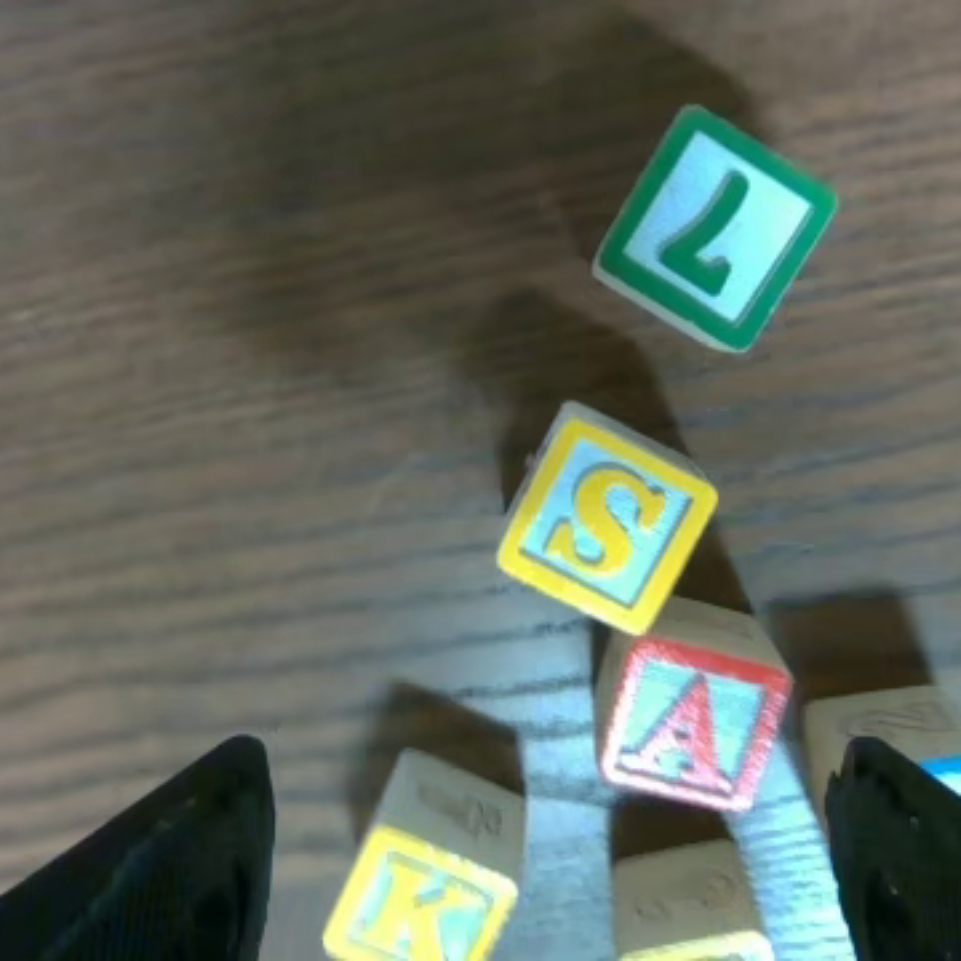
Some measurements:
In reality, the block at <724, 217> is 3.0cm wide.
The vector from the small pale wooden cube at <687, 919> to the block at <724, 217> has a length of 13.3cm.
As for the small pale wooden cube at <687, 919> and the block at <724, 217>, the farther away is the small pale wooden cube.
